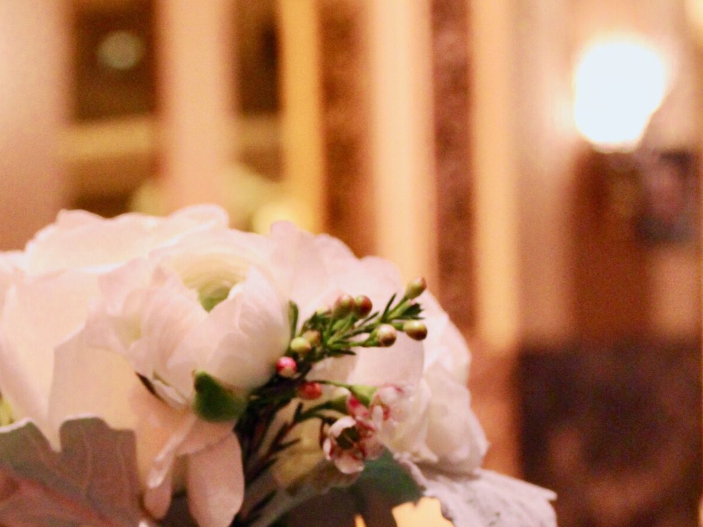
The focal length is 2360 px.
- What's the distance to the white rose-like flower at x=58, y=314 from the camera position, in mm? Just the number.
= 539
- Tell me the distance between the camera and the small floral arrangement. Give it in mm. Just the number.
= 516
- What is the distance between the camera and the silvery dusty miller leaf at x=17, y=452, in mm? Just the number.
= 524
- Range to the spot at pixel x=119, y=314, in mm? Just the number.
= 521
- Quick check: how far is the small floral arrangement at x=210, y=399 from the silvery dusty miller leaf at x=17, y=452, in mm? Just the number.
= 45
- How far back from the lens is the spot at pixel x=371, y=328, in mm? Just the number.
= 520
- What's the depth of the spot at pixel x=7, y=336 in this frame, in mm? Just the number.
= 541
